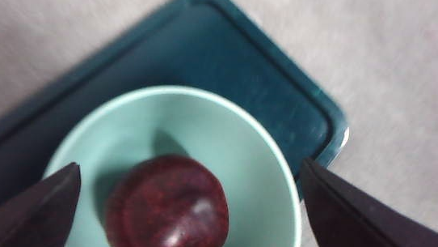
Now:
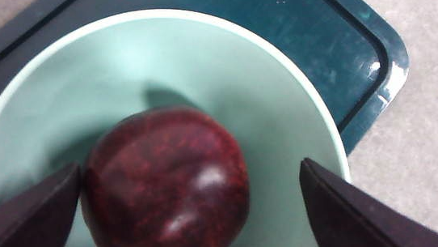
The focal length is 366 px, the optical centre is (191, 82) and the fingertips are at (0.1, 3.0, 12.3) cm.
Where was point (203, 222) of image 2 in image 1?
[198, 237]
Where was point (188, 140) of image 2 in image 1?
[188, 179]
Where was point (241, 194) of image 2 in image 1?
[223, 219]
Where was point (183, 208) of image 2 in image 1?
[185, 226]
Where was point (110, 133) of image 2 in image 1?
[136, 174]
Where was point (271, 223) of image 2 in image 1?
out of view
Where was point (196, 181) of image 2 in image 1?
[194, 207]
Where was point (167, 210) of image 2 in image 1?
[174, 227]
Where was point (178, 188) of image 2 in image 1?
[182, 211]
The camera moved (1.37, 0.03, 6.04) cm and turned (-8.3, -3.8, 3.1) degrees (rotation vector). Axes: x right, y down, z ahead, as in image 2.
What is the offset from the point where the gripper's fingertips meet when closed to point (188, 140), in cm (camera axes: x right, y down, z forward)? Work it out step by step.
Same point in image 1: (188, 179)
Lens distortion: small
Without the rotation = (188, 179) rotated by (8.3, 3.8, -3.1) degrees = (216, 124)
Shift in x = 216 - 188 = 28 px
Pixels from centre = 216 - 191 = 25 px
Depth = (focal length · move right - pixels from centre · move ahead) / shift = (366 · 1.37 - 25 · 6.04) / 28 = (501.42 - 151) / 28 = 350.42 / 28 = 12.5 cm
Right of the camera = (x - centre x) · depth / focal length = (188 - 191) · 12.5 / 366 = -0.1 cm
Down from the camera = (y - centre y) · depth / focal length = (140 - 82) · 12.5 / 366 = 2.0 cm
From the fingertips = (right, down, depth) - fingertips = (-0.1, 2.0, 12.5) - (0.1, 3.0, 12.3) = (-0.2, -1.0, 0.2) cm
Between the fingers? maybe
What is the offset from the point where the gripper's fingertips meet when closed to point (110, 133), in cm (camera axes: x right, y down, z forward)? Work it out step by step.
Same point in image 1: (136, 174)
Lens distortion: small
Without the rotation = (136, 174) rotated by (8.3, 3.8, -3.1) degrees = (165, 121)
Shift in x = 165 - 110 = 55 px
Pixels from centre = 165 - 191 = -26 px
Depth = (focal length · move right - pixels from centre · move ahead) / shift = (366 · 1.37 - (-26) · 6.04) / 55 = (501.42 - (-157.04)) / 55 = 658.46 / 55 = 12.0 cm
Right of the camera = (x - centre x) · depth / focal length = (110 - 191) · 12.0 / 366 = -2.7 cm
Down from the camera = (y - centre y) · depth / focal length = (133 - 82) · 12.0 / 366 = 1.7 cm
From the fingertips = (right, down, depth) - fingertips = (-2.7, 1.7, 12.0) - (0.1, 3.0, 12.3) = (-2.8, -1.3, -0.3) cm
Between the fingers? maybe
